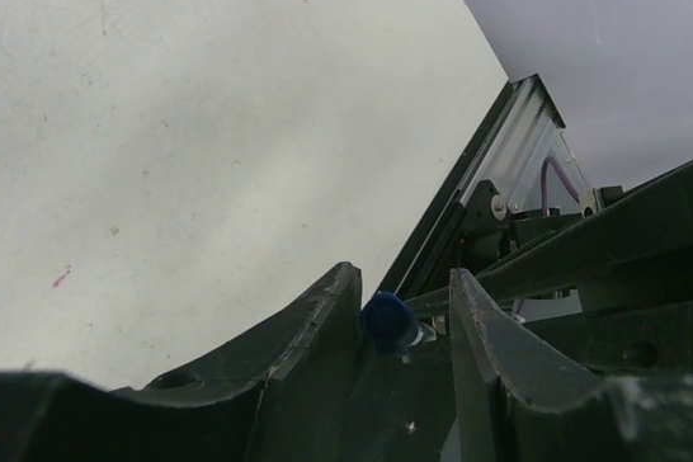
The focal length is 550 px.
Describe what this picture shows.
A dark gripper is near a small object with a blue end, beside a pale, speckled surface with dark and metallic machine parts along its edge.
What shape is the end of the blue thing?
It is round.
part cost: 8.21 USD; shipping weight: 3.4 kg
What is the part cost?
The part cost is 8.21 USD.
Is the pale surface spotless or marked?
It is marked with small specks and stains.
